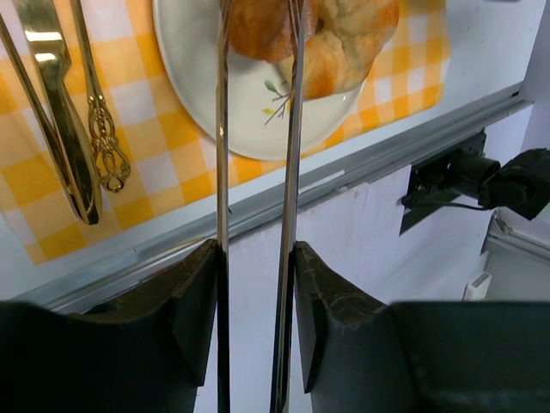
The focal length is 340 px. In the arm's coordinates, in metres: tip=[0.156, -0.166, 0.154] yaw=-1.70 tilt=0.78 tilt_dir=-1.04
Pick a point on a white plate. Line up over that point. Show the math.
White plate: pixel (186, 23)
Spot straight below the gripper: (148, 170)
Error right in the image ≈ 0.037 m
Error up in the image ≈ 0.097 m
Image right, in the arm's axes = (cos(yaw), sin(yaw)) = (cos(-1.70), sin(-1.70)) = (-0.129, -0.992)
Image up, in the arm's axes = (-sin(yaw), cos(yaw)) = (0.992, -0.129)
Move = error right · image right + error up · image up = 0.037 · (-0.129, -0.992) + 0.097 · (0.992, -0.129) = (0.091, -0.049) m
Goal = tip + move = (0.156, -0.166) + (0.091, -0.049) = (0.247, -0.215) m
Distance to move = √(0.091² + (-0.049)²) = 0.103 m
Lined up before the move (within 0.02 m)? 0.103 ≥ 0.02, so no
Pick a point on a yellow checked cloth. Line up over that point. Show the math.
Yellow checked cloth: pixel (170, 154)
Spot straight below the gripper: (148, 170)
Error right in the image ≈ 0.018 m
Error up in the image ≈ 0.009 m
Image right, in the arm's axes = (cos(yaw), sin(yaw)) = (cos(-1.70), sin(-1.70)) = (-0.129, -0.992)
Image up, in the arm's axes = (-sin(yaw), cos(yaw)) = (0.992, -0.129)
Move = error right · image right + error up · image up = 0.018 · (-0.129, -0.992) + 0.009 · (0.992, -0.129) = (0.007, -0.019) m
Goal = tip + move = (0.156, -0.166) + (0.007, -0.019) = (0.163, -0.185) m
Distance to move = √(0.007² + (-0.019)²) = 0.02025 m
Lined up before the move (within 0.02 m)? 0.02025 ≥ 0.02, so no
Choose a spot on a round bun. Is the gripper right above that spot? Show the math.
Round bun: pixel (260, 21)
Spot straight below the gripper: (148, 170)
Error right in the image ≈ 0.067 m
Error up in the image ≈ 0.095 m
Image right, in the arm's axes = (cos(yaw), sin(yaw)) = (cos(-1.70), sin(-1.70)) = (-0.129, -0.992)
Image up, in the arm's axes = (-sin(yaw), cos(yaw)) = (0.992, -0.129)
Move = error right · image right + error up · image up = 0.067 · (-0.129, -0.992) + 0.095 · (0.992, -0.129) = (0.086, -0.079) m
Goal = tip + move = (0.156, -0.166) + (0.086, -0.079) = (0.242, -0.245) m
Distance to move = √(0.086² + (-0.079)²) = 0.117 m
Lined up (within 0.02 m)? 0.117 ≥ 0.02, so no
